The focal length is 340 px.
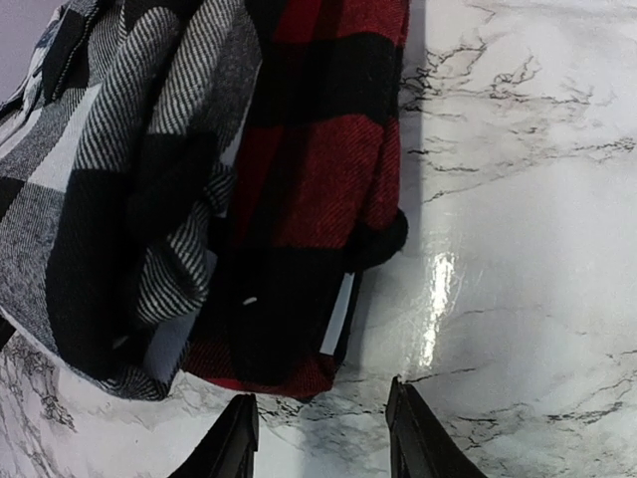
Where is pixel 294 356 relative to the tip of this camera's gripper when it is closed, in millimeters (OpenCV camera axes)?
(-5, -22, -12)

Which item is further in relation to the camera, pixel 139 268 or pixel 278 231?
pixel 278 231

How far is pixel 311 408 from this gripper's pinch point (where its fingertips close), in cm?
3.4

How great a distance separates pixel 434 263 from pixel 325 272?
6.2 cm

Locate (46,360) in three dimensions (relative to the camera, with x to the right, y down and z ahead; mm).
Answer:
(-222, 105, 216)

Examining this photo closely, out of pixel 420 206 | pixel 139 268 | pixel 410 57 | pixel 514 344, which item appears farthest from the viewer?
pixel 410 57

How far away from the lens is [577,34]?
11.3cm

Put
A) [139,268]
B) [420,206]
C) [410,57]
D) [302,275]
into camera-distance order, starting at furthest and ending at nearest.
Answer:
1. [410,57]
2. [420,206]
3. [302,275]
4. [139,268]

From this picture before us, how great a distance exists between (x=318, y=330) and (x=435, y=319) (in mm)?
52

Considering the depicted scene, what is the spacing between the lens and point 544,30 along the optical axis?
0.122m

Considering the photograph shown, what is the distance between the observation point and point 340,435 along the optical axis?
0.116 metres

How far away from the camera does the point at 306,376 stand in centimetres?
9.0

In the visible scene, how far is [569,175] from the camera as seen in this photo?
10.5 centimetres

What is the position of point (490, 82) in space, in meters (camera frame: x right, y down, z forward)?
(0.080, -0.069, 0.128)

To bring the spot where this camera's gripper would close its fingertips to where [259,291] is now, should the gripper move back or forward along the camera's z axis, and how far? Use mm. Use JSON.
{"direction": "back", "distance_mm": 17}

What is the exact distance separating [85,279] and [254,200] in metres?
0.047

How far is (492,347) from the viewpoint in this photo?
0.103m

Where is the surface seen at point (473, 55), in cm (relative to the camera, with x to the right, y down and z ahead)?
(7.7, -8.6, 13.5)

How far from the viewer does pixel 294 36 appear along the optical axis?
104 millimetres

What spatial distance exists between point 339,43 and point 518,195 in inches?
3.32

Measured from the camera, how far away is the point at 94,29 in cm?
8.1

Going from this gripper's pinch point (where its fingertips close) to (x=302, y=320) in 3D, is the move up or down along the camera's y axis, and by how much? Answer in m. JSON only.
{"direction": "up", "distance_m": 0.032}

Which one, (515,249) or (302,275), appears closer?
(302,275)

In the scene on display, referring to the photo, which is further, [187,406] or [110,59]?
[187,406]

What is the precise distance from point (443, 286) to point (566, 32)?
14.4 cm

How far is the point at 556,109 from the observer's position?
0.112 meters

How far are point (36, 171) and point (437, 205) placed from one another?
133 millimetres
